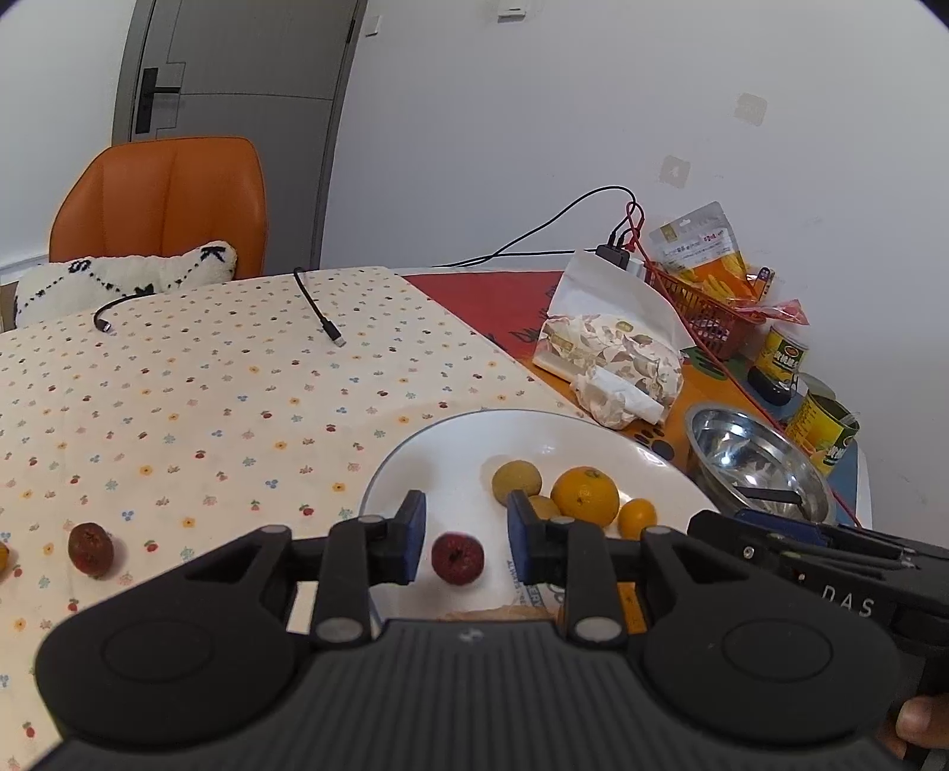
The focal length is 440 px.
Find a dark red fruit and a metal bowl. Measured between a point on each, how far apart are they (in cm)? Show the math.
Dark red fruit: at (456, 553), depth ≈ 18.9 cm
Metal bowl: at (733, 451), depth ≈ 31.3 cm
Gap in the image plane ≈ 22.3 cm
Depth gap = 31.3 - 18.9 = 12.4 cm
Distance = √(gap in the image plane² + depth gap²) = √(22.3² + 12.4²) = 25.5 cm
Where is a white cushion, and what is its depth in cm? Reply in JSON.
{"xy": [202, 263], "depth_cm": 62.0}
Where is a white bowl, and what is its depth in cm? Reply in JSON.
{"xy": [452, 459], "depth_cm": 24.2}
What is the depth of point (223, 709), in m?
0.038
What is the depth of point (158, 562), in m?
0.162
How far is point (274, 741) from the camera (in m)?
0.036
